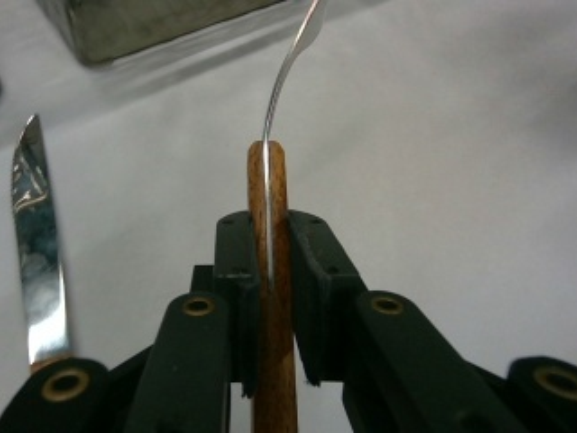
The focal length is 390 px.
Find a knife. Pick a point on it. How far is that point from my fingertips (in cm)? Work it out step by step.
Where the fingertips would meet: pixel (269, 242), depth ≈ 11.4 cm
Knife: pixel (38, 262), depth ≈ 14.8 cm
Ahead = object depth - fingertip depth = 14.8 - 11.4 = 3.4 cm
Right of the fingertips ≈ -8.5 cm
Down from the fingertips ≈ 1.0 cm
Distance = √(ahead² + right² + down²) = √(3.4² + (-8.5)² + 1.0²) = 9.2 cm
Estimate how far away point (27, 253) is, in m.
0.149
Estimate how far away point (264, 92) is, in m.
0.207
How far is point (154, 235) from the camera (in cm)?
16.4
